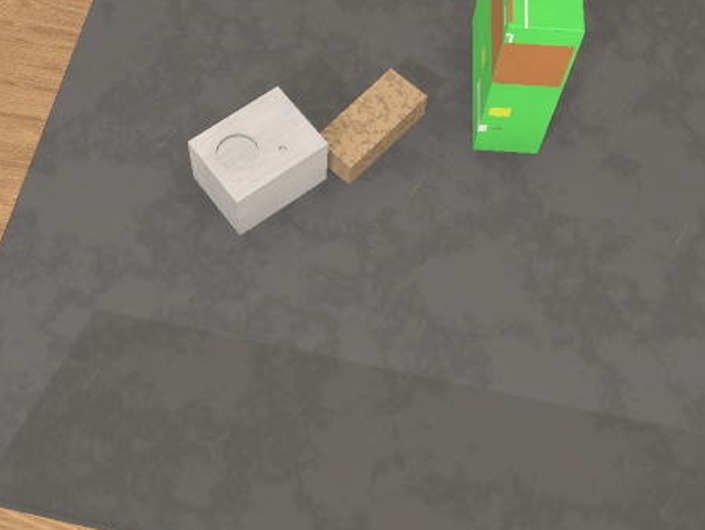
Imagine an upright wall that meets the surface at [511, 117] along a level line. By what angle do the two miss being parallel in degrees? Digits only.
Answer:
0
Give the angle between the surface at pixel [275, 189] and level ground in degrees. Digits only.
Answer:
90
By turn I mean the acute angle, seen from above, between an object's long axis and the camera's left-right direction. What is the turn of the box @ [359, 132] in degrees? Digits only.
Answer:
48
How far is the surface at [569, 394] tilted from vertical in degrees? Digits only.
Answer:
90
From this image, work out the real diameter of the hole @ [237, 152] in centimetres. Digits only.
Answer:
3
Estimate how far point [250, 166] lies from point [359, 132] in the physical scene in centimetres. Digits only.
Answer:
10
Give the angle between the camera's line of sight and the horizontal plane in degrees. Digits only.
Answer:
66
